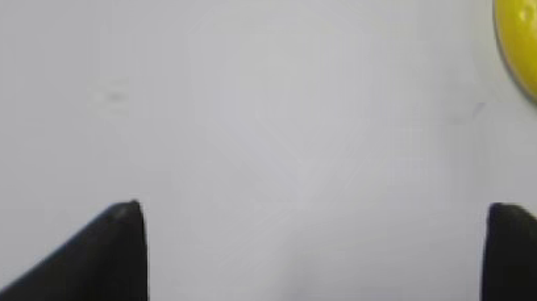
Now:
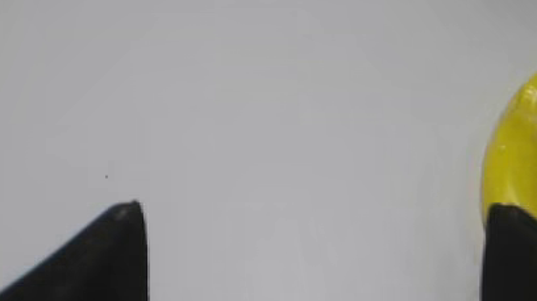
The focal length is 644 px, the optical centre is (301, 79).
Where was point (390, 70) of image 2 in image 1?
out of view
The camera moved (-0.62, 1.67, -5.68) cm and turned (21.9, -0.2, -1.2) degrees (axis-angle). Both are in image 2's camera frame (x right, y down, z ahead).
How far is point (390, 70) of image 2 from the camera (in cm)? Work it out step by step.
Same point in image 1: out of view, so can't triangulate
Depth by eye ≈ 43.1 cm
